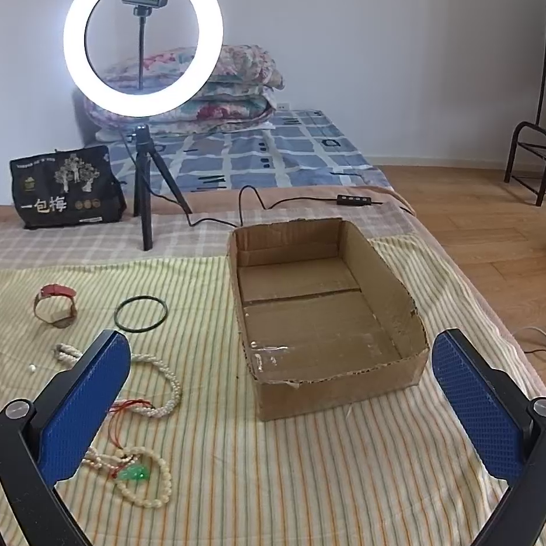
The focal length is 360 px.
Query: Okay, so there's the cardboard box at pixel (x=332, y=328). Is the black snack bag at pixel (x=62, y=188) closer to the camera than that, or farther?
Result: farther
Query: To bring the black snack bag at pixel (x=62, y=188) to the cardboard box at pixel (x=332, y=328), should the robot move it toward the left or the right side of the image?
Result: right
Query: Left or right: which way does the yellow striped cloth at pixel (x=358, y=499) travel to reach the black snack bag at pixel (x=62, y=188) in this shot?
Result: left
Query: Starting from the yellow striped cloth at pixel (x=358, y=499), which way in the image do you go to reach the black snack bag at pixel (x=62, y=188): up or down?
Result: up
